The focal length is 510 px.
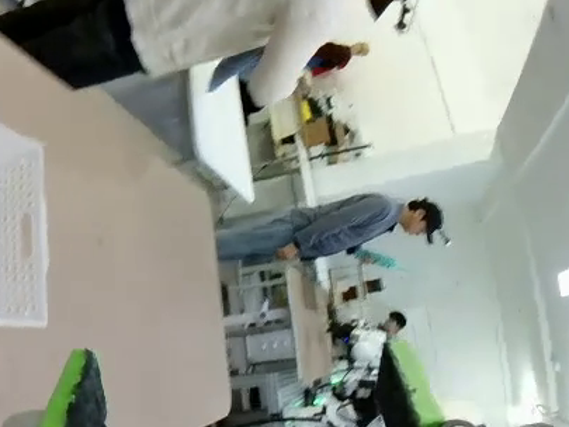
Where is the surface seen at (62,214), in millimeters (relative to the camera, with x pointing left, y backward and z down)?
(312, -672, 2)

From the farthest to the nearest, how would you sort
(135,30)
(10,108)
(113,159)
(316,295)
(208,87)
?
(316,295) > (208,87) > (135,30) > (113,159) > (10,108)

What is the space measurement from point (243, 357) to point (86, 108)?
7.861ft

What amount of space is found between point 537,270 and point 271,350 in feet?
7.734

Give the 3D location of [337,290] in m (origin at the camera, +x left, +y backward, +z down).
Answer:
(-0.390, -3.638, 0.550)

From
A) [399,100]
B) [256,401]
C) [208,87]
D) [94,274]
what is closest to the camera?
[94,274]

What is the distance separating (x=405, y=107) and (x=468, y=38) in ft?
2.976

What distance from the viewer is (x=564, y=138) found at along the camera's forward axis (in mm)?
2998

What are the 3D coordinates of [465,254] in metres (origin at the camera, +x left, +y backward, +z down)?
(-1.735, -4.654, 0.398)

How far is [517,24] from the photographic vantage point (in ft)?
13.475

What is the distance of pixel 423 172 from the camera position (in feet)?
14.403

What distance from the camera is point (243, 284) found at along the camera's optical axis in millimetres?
3341

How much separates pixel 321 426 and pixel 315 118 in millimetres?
2730

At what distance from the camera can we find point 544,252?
3605 millimetres

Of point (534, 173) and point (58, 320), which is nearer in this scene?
point (58, 320)

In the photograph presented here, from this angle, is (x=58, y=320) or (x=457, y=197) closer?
(x=58, y=320)

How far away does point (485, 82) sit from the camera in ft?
14.067

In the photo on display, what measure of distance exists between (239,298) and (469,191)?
2595mm

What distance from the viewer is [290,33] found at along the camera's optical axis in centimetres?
116.1

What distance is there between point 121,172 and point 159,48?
1.660 ft

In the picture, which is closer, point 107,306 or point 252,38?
point 107,306

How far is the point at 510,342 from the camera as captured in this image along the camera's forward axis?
4.359m

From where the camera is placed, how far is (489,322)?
14.755ft
